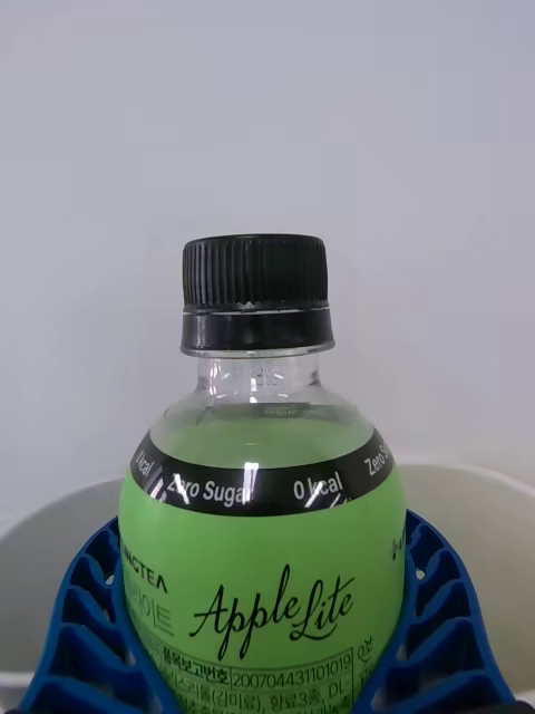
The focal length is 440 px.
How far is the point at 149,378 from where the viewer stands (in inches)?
15.49

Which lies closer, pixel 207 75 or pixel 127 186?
pixel 207 75

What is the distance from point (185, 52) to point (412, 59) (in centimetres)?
16.0

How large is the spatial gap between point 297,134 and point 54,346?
0.922ft

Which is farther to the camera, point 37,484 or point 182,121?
point 37,484

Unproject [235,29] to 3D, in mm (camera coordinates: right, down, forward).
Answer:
(-21, -231, 304)

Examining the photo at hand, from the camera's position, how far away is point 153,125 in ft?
1.096

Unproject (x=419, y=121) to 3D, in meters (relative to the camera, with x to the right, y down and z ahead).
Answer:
(0.104, -0.160, 0.293)

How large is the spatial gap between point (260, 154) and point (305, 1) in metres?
0.098

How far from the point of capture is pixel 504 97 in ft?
0.920

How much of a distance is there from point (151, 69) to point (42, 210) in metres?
0.144

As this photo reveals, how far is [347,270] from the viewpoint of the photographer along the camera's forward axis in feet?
1.081

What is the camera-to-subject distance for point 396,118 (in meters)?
0.297

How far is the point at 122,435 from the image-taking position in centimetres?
41.9

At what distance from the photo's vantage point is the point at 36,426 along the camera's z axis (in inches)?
17.20

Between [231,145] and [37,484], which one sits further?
[37,484]

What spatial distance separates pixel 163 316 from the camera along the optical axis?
37.2 cm

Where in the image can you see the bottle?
(262,559)
